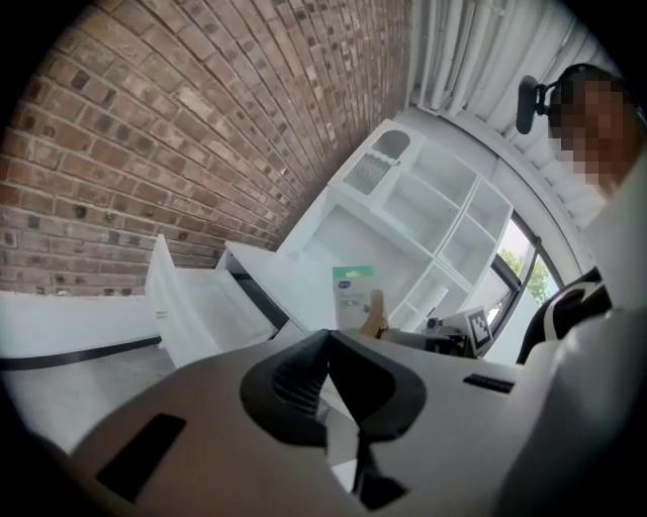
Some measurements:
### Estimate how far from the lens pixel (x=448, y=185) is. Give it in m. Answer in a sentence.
Looking through the camera, pixel (x=448, y=185) is about 0.88 meters away.

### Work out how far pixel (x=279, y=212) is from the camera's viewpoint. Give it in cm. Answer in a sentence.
The estimated depth of pixel (x=279, y=212) from the camera is 89 centimeters.

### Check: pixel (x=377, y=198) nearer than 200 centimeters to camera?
Yes

